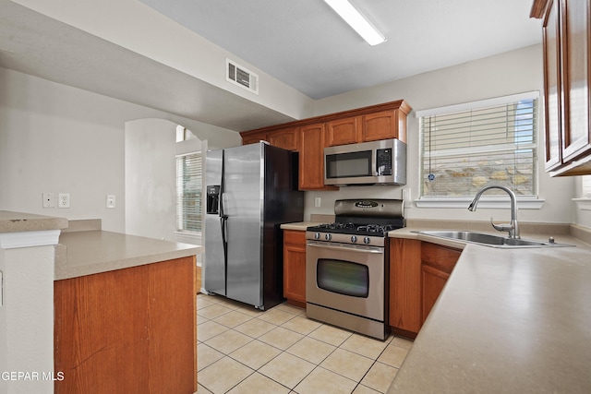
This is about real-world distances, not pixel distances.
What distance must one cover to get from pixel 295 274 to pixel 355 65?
7.28 feet

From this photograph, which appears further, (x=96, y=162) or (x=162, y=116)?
(x=162, y=116)

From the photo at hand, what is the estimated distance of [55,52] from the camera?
5.94 ft

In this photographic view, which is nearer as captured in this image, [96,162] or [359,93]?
[96,162]

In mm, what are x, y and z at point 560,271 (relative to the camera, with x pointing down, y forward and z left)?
(283, 1058, -1004)

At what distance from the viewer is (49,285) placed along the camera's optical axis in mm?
993

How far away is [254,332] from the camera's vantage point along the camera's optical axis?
2.49 meters

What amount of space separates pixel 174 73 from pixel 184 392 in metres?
2.09

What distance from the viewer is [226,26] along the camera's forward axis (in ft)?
7.01

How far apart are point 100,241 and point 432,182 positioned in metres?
2.86

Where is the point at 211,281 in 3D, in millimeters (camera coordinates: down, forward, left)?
(1025, 3377, 1009)

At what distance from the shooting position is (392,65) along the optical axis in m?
2.74

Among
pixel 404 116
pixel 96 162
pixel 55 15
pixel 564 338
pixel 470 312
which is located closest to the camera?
pixel 564 338

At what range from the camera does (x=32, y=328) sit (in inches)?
37.7

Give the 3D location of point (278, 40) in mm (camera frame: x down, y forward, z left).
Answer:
(-1303, 2322, 142)

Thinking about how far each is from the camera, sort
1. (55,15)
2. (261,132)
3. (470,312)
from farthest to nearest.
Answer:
1. (261,132)
2. (55,15)
3. (470,312)

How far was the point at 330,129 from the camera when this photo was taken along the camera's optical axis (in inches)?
122

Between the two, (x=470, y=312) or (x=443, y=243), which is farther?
(x=443, y=243)

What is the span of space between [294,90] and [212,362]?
2.84 meters

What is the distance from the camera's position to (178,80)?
224 centimetres

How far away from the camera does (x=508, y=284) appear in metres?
0.89

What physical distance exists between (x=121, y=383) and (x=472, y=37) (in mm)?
3228

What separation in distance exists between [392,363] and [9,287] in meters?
2.19
